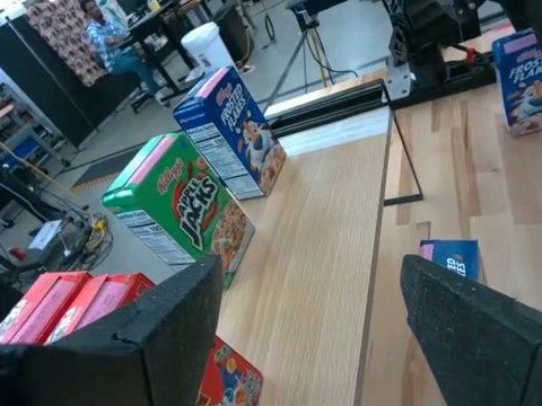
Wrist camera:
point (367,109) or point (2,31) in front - point (367,109)
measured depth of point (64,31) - 4.81 metres
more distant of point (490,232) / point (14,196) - point (14,196)
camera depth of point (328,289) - 0.27 metres
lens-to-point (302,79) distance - 3.24 metres
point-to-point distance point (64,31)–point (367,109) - 5.45 metres
